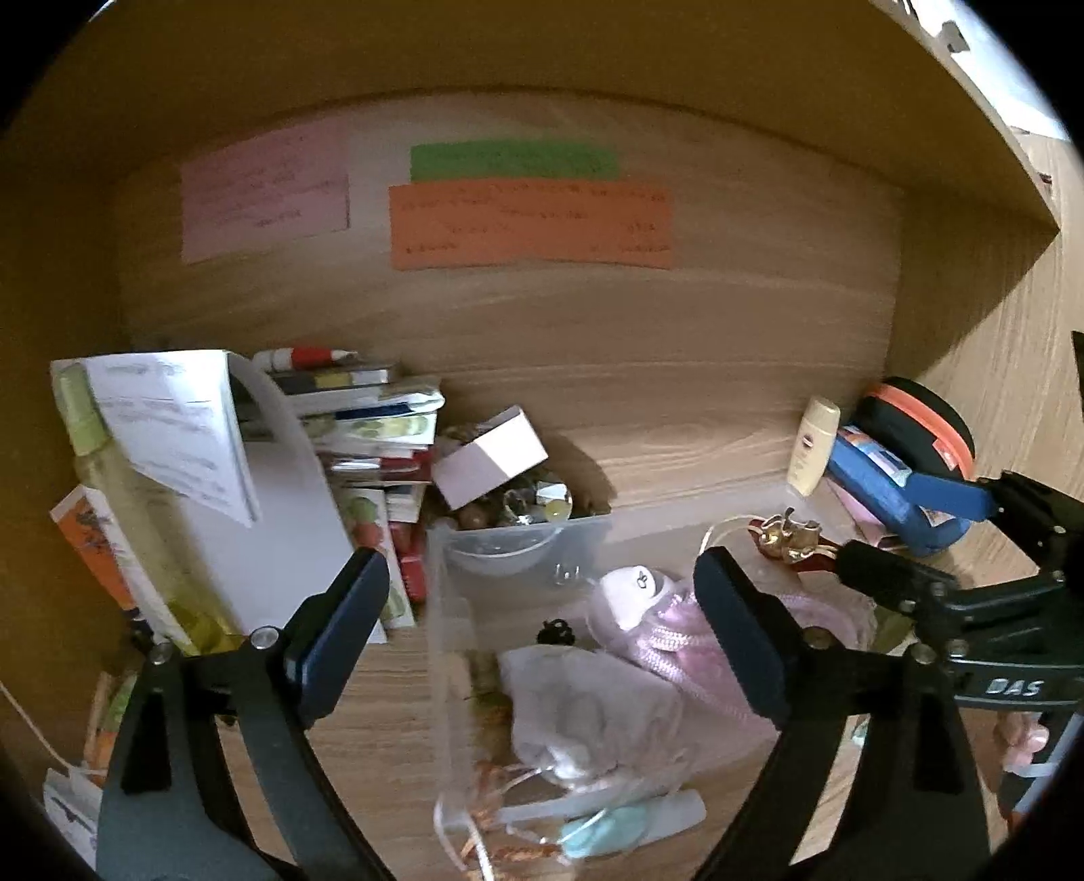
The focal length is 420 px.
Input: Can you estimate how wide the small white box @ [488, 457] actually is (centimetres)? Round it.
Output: 4 centimetres
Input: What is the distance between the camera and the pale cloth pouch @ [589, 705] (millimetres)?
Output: 152 millimetres
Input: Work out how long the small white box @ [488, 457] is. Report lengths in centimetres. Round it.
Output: 7 centimetres
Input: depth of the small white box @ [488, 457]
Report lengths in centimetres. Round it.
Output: 26 centimetres
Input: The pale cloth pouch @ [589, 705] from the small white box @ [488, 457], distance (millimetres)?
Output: 158 millimetres
